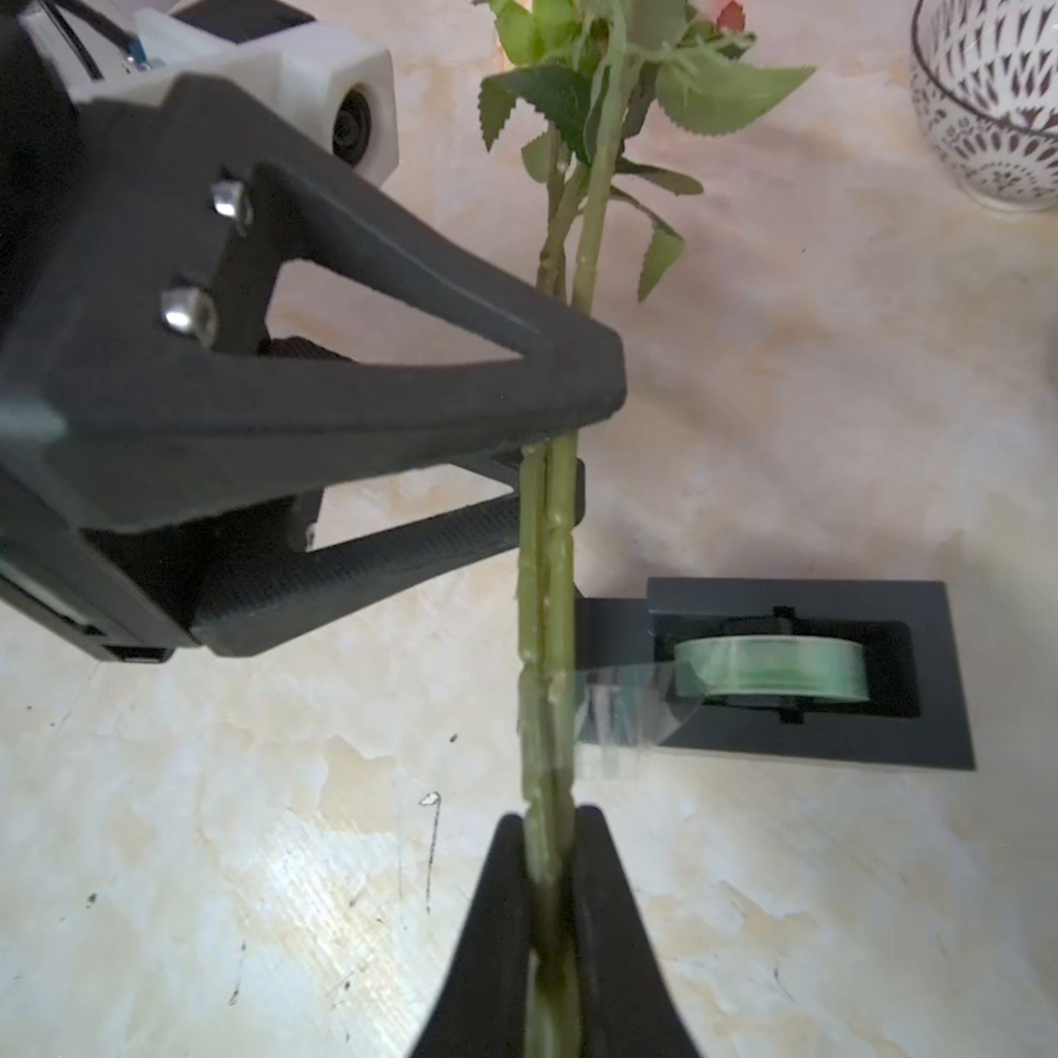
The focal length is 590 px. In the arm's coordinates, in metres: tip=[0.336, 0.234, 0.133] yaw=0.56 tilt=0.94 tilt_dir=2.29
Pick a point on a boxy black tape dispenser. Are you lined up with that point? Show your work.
Boxy black tape dispenser: pixel (935, 641)
Spot straight below the gripper: (631, 837)
Gap right in the picture ~ 0.085 m
Gap up in the picture ~ 0.043 m
Picture right, in the arm's axes = (cos(yaw), sin(yaw)) = (cos(0.56), sin(0.56)) = (0.847, 0.531)
Picture up, in the arm's axes = (-sin(yaw), cos(yaw)) = (-0.531, 0.847)
Move = gap right * picture right + gap up * picture up = 0.085 * (0.847, 0.531) + 0.043 * (-0.531, 0.847) = (0.049, 0.082) m
Goal = tip + move = (0.336, 0.234) + (0.049, 0.082) = (0.385, 0.316) m
Length of the move = sqrt(0.049**2 + 0.082**2) = 0.096 m
Lined up (within 0.02 m)? 0.096 >= 0.02, so no
